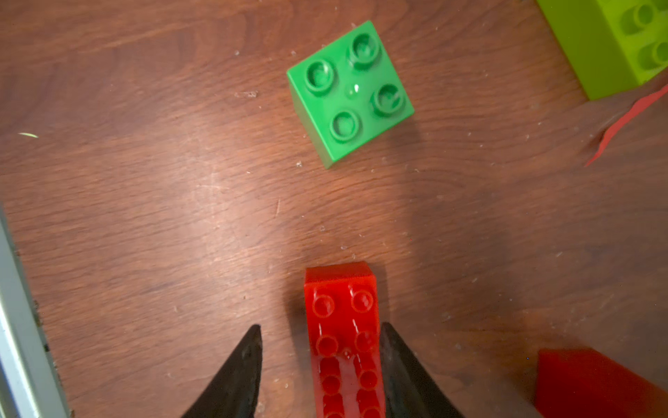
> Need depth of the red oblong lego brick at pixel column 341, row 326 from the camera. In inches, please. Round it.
4 in
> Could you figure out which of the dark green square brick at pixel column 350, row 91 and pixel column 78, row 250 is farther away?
pixel column 78, row 250
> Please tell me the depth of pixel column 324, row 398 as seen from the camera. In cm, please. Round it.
10 cm
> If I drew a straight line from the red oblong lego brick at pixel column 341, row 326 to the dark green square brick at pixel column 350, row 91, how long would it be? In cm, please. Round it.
8 cm
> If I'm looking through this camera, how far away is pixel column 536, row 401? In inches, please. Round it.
5 in
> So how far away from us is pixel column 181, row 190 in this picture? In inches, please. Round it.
4 in
